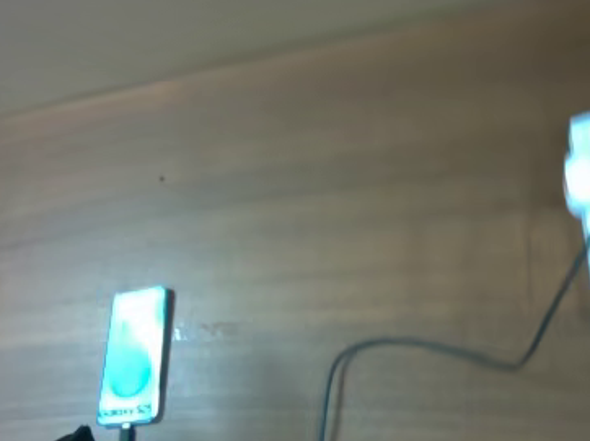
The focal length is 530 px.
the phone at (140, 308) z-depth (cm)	57.9
